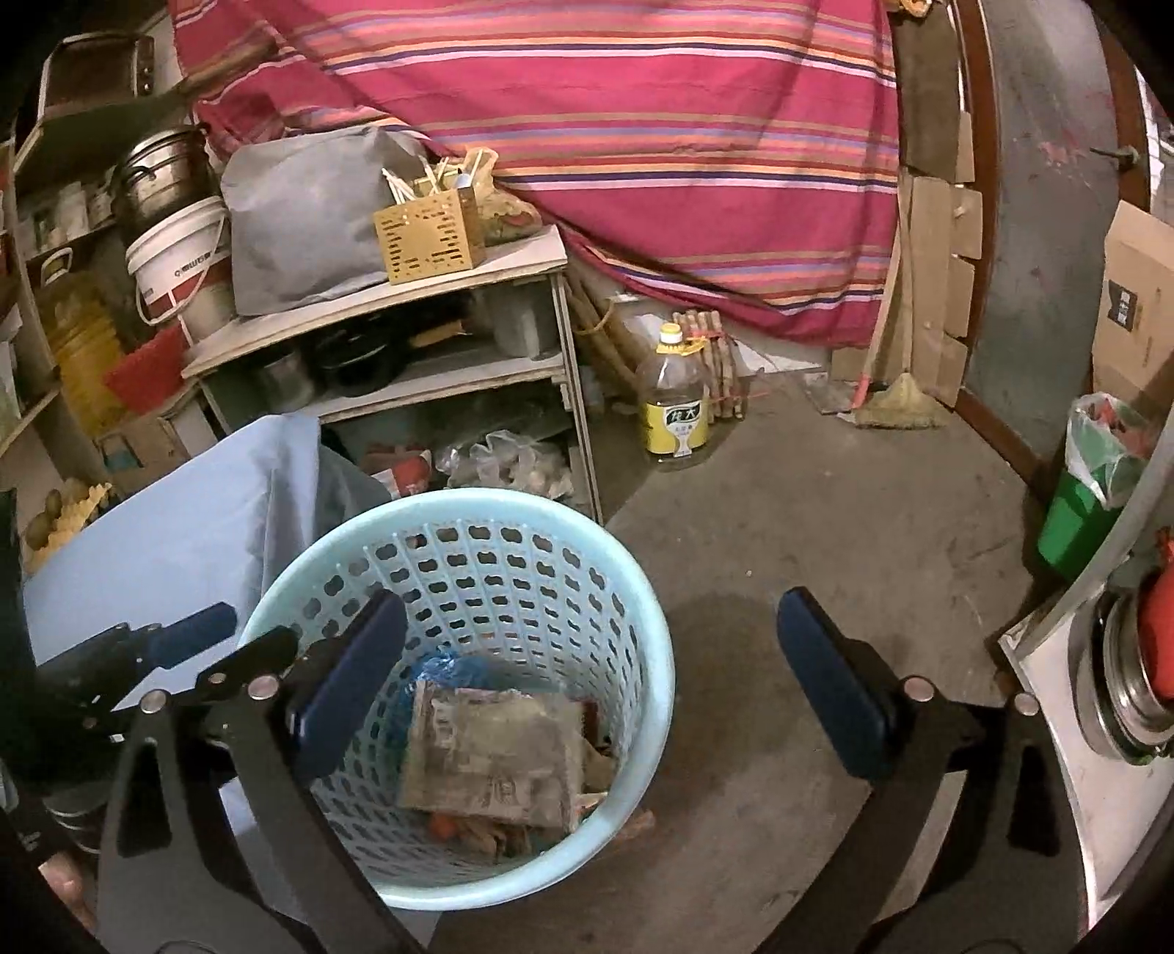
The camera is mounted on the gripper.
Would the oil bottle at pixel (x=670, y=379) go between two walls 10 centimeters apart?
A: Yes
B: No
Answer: B
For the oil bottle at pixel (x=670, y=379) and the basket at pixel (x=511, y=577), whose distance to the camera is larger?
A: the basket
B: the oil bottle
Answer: B
